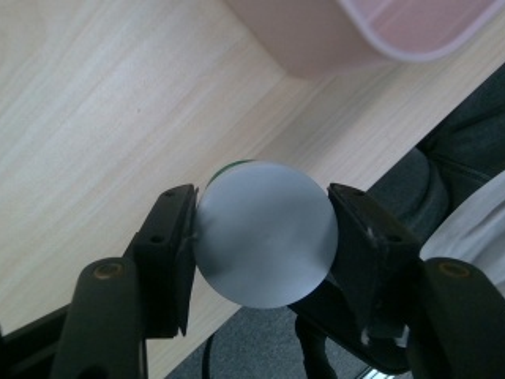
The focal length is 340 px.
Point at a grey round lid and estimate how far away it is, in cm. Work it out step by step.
Location: (264, 223)
Edges: (265, 163), (265, 307)
Span in pixels = 307 - 163 = 144 px
Actual span ≈ 4.0 cm
Depth = focal length · actual span / span in pixels = 340 · 4.0 / 144 = 9.4 cm
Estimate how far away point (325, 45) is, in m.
0.148
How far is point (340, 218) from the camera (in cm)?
9.3
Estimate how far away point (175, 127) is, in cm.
24.1
